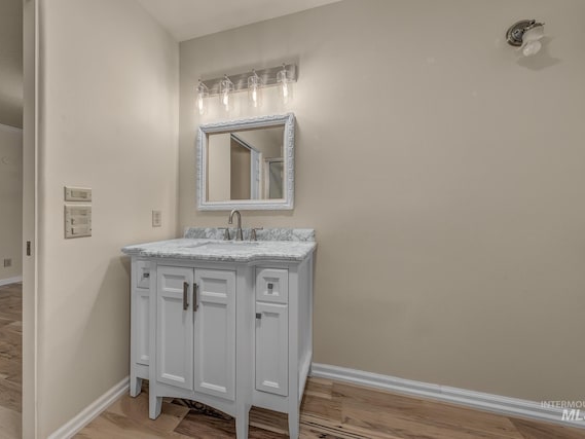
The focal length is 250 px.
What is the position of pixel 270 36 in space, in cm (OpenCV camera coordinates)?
(-15, -126, 175)

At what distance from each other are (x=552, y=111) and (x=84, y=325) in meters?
2.64

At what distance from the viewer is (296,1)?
63.7 inches

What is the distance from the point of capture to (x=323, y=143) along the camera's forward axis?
166cm

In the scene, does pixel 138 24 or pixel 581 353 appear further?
pixel 138 24

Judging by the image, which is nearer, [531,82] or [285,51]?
[531,82]

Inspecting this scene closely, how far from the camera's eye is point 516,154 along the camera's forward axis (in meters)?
1.36

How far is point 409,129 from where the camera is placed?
1.50 m

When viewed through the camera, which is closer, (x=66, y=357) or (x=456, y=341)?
(x=66, y=357)

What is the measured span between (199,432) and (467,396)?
1.43 m

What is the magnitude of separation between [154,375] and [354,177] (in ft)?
5.12

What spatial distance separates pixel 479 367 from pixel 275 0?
8.14ft

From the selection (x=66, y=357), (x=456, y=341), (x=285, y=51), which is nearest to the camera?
(x=66, y=357)

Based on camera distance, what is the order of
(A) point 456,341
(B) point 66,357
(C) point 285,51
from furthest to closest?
(C) point 285,51 > (A) point 456,341 > (B) point 66,357

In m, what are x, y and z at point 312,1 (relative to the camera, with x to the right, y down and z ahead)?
(0.12, -1.38, 1.62)

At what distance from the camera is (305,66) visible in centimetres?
168

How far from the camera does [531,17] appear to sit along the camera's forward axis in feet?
4.41

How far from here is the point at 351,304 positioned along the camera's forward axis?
5.28ft

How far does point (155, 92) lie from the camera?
1.76 m

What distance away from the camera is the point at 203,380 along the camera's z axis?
1239 mm

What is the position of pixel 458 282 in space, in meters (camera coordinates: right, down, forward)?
(0.93, 0.35, 1.45)

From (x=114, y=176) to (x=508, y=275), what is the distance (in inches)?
88.8

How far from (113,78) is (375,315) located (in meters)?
2.08
